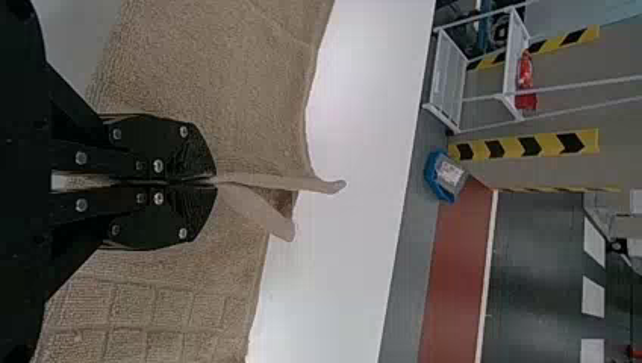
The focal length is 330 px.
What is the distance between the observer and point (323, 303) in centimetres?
37.1

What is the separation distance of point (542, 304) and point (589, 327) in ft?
8.590

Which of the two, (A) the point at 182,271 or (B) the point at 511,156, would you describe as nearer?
(A) the point at 182,271

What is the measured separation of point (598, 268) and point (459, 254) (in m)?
5.501

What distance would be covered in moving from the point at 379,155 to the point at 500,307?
9.884ft

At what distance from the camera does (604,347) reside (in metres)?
6.030

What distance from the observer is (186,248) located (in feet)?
0.889

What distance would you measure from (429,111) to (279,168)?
1.935 metres

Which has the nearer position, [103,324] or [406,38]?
[103,324]

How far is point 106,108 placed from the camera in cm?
23.3

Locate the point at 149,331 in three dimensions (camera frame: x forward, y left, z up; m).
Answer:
(0.252, 0.137, -0.118)

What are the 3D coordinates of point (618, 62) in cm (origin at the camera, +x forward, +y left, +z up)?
(167.3, -150.0, 60.2)

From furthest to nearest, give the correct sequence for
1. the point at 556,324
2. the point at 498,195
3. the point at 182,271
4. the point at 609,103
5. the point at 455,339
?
the point at 556,324 > the point at 498,195 > the point at 455,339 > the point at 609,103 > the point at 182,271

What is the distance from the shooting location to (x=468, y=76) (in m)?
2.259

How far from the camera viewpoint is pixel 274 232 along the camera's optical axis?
316mm

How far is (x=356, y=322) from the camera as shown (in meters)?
0.407

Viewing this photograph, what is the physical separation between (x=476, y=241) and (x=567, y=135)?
3.535 feet

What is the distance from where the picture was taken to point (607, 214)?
19.588ft

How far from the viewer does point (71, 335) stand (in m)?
0.221

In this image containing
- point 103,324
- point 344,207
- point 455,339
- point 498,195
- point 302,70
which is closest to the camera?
point 103,324

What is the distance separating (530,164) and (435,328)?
3.999 feet

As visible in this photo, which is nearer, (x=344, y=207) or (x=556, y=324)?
(x=344, y=207)

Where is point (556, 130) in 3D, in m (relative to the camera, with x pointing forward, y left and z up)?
(1.784, -1.262, 0.270)
